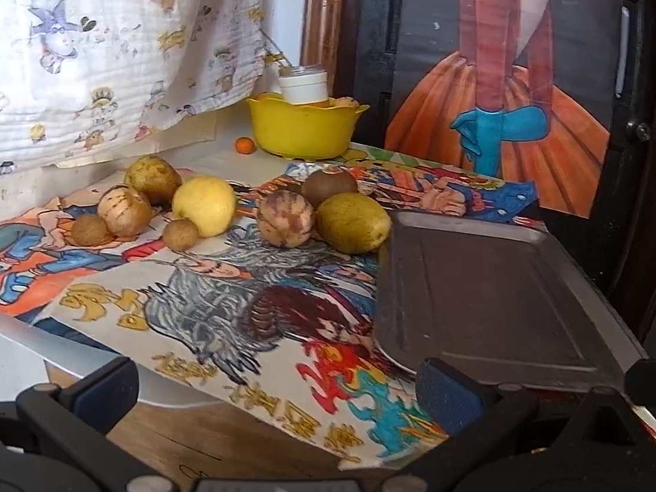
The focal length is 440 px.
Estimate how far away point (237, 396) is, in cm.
18.4
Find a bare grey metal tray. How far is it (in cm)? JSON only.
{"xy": [493, 300], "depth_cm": 32.2}
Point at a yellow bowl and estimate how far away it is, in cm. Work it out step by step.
Pixel: (314, 130)
Opposite edges: (252, 122), (352, 134)
Apparent size = √((352 - 252)² + (134 - 122)²) = 101 px
Real size ≈ 17.2 cm
Distance from the camera = focal length · real size / apparent size = 440 · 17.2 / 101 = 74.9 cm
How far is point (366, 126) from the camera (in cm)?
106.6
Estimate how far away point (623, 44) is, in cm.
75.6
